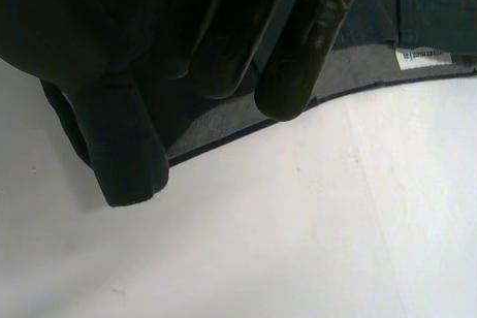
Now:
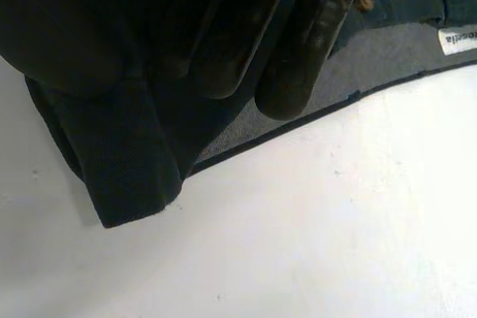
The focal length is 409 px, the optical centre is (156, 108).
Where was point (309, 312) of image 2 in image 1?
[272, 289]
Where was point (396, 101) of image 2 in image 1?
[355, 106]
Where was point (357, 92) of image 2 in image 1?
[314, 99]
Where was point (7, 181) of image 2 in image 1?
[13, 176]
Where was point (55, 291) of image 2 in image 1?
[53, 267]
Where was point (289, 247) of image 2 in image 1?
[255, 233]
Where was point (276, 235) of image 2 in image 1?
[243, 223]
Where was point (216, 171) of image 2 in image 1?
[189, 168]
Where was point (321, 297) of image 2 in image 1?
[284, 277]
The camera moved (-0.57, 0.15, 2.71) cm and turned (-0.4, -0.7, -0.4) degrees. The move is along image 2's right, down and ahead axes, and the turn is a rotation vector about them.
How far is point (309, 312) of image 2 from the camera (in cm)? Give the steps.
Same point in image 1: (272, 289)
Lens distortion: small
With the camera's turn undone = (272, 289) rotated by (0.4, 0.7, 0.4) degrees = (276, 287)
Parallax in x = 276 - 309 = -33 px
Pixels from centre = 276 - 156 = 120 px
Depth = (focal length × move right - pixels from centre × move ahead) / parallax = (409 × (-0.57) - 120 × 2.71) / (-33) = (-233.13 - 325.2) / (-33) = -558.33 / (-33) = 16.9 cm
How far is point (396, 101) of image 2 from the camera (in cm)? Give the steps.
Same point in image 1: (355, 106)
Lens distortion: small
With the camera's turn undone = (355, 106) rotated by (0.4, 0.7, 0.4) degrees = (361, 105)
Parallax in x = 361 - 396 = -35 px
Pixels from centre = 361 - 156 = 205 px
Depth = (focal length × move right - pixels from centre × move ahead) / parallax = (409 × (-0.57) - 205 × 2.71) / (-35) = (-233.13 - 555.55) / (-35) = -788.68 / (-35) = 22.5 cm
